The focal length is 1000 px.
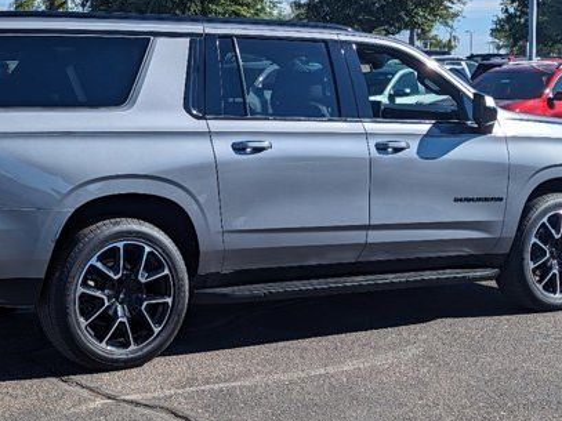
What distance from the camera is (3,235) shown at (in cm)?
482

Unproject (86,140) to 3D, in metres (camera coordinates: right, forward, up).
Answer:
(-0.99, 5.03, 0.36)

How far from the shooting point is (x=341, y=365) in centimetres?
544

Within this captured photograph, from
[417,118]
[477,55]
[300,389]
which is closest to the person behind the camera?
[300,389]

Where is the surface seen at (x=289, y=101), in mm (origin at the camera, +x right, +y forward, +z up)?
(48, 5779, 631)

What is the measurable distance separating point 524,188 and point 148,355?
2718 mm

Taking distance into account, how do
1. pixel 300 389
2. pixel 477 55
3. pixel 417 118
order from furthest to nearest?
pixel 477 55
pixel 417 118
pixel 300 389

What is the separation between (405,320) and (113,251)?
214 centimetres

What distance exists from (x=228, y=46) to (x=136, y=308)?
1.58m

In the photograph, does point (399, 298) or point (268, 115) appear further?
point (399, 298)

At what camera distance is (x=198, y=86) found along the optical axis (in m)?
5.50

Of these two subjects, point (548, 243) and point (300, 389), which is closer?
point (300, 389)

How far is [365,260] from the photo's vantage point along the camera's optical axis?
5971mm

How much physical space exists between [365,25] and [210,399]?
2503cm

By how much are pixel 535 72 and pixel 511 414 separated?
12532 millimetres

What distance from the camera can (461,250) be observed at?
634cm

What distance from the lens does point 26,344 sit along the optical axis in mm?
5646

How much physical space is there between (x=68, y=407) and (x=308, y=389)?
1182 mm

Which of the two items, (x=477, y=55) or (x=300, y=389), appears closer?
(x=300, y=389)

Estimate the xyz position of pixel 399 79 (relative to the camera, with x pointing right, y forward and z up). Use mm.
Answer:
(908, 7702, 1005)

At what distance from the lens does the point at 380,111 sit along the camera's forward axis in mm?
6132

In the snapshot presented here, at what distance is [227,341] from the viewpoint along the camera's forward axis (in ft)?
19.3

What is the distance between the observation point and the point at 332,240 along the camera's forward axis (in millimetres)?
5782
